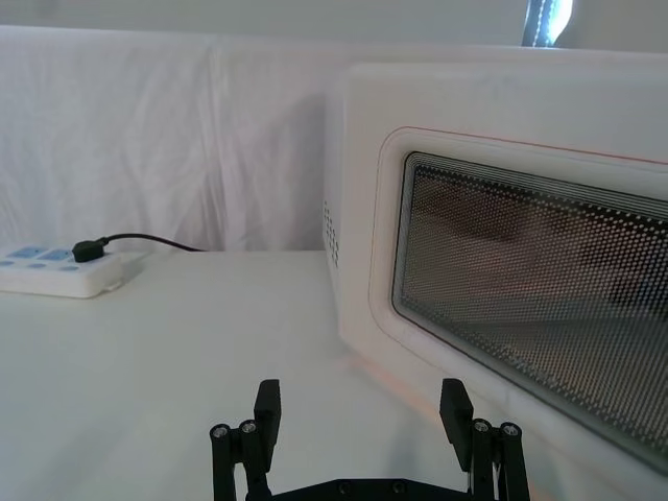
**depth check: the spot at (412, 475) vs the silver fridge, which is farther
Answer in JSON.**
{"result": null}

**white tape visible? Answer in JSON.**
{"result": false}

